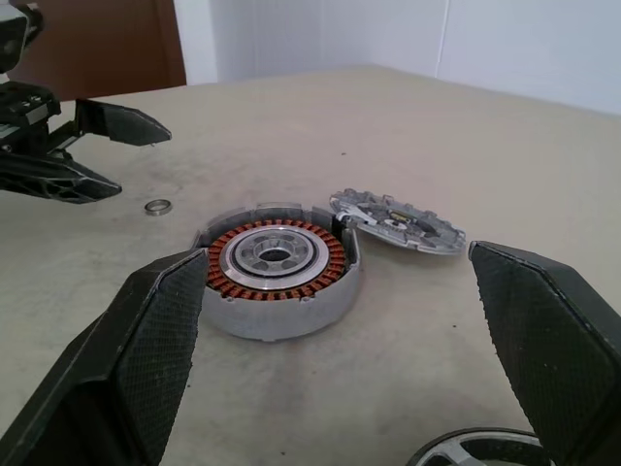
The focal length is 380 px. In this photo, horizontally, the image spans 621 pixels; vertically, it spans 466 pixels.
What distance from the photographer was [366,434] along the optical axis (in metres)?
0.139

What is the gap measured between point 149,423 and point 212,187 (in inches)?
10.46

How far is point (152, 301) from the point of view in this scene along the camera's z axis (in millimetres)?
70

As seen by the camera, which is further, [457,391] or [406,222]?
[406,222]

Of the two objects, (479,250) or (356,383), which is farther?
(356,383)

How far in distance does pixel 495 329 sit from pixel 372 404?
0.079 m

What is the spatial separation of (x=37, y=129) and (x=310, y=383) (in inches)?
8.94

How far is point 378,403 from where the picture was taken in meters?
0.151

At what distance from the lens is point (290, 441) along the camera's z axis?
0.449ft

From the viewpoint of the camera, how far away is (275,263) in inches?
6.89

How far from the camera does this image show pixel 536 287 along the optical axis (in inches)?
2.88

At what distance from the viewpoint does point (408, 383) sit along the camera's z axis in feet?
0.523

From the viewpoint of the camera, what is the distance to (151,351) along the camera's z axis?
68 millimetres

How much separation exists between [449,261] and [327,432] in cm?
13.0

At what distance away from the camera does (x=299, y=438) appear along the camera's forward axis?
0.138 metres

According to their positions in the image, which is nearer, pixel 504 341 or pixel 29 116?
pixel 504 341

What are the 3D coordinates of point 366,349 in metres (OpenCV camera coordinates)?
(0.028, 0.053, 0.175)

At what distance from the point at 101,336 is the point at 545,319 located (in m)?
0.077

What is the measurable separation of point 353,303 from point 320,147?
0.234 metres

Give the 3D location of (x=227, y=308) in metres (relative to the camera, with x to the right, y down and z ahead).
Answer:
(-0.030, 0.030, 0.152)

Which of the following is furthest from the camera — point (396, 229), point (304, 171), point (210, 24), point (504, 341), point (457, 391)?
point (210, 24)

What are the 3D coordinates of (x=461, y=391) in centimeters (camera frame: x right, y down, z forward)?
(6.3, 6.4, 15.5)

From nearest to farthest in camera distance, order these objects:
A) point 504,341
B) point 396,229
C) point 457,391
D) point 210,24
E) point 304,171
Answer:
1. point 504,341
2. point 457,391
3. point 396,229
4. point 304,171
5. point 210,24
